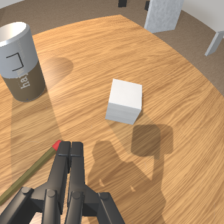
- In this picture, how far from the camera is the pencil located at (26, 175)?
- 15.6 cm
- Depth check: which is nearer the camera, the can located at (17, 60) or the spot at (120, 55)?
- The can located at (17, 60)
- Tell me the distance from the viewpoint to the spot at (37, 92).
- 22.1 cm
- distance the pencil located at (26, 175) and the block located at (124, 102)
- 16.2 cm
- Estimate how far from the lens the block located at (124, 102) is.
- 19.6 cm
